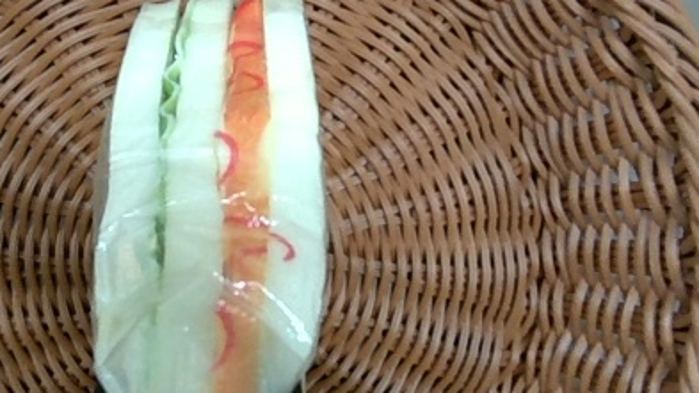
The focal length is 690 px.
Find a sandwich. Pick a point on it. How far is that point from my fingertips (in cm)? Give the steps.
Where the fingertips would meet: at (208, 381), depth ≈ 16.3 cm
Sandwich: at (210, 260), depth ≈ 14.0 cm
Ahead = object depth - fingertip depth = 14.0 - 16.3 = -2.3 cm
Right of the fingertips ≈ 0.2 cm
Down from the fingertips ≈ -3.2 cm
Straight-line distance = √(ahead² + right² + down²) = √((-2.3)² + 0.2² + (-3.2)²) = 3.9 cm
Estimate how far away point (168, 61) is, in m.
0.159
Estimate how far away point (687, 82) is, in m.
0.186
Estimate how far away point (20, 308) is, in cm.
22.2
